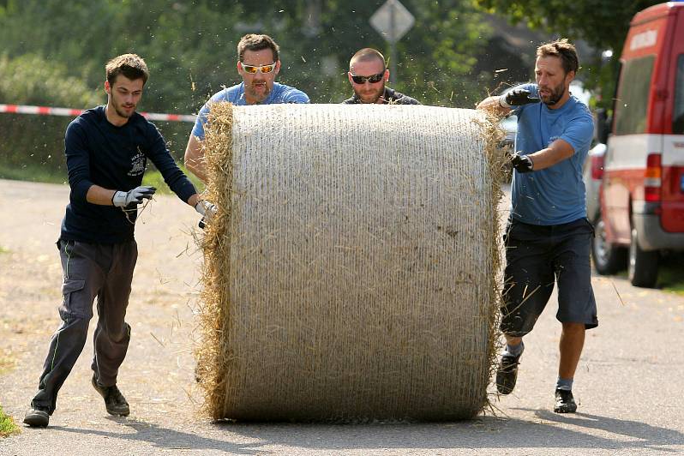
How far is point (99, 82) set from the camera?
6556 cm

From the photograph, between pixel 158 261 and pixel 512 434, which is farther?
pixel 158 261

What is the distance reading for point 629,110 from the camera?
1169 inches

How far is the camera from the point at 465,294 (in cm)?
1394

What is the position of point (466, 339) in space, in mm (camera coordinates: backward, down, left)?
(-14062, 526, -591)

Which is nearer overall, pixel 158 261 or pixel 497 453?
pixel 497 453

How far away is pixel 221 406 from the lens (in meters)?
14.5

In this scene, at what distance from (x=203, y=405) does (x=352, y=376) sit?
989mm

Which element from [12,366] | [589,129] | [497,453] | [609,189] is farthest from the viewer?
[609,189]

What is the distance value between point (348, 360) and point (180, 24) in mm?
56143

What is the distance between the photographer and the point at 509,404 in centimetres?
1673

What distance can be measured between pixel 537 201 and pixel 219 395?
2.53 meters

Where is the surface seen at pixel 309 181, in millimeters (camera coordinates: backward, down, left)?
(-13906, -219, 155)

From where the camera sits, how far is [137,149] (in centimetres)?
1529

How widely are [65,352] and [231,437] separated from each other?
1.30 m

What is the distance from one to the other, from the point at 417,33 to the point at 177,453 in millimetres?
62820

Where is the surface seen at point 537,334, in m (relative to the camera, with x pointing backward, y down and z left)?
(-23.08, 0.83, -1.52)

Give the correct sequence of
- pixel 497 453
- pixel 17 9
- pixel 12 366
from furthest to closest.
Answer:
pixel 17 9, pixel 12 366, pixel 497 453

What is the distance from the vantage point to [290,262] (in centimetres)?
1372

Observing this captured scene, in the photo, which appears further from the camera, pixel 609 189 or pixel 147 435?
pixel 609 189

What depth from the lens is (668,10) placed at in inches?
1084

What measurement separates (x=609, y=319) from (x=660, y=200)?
301 centimetres

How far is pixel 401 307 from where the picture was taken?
13867mm
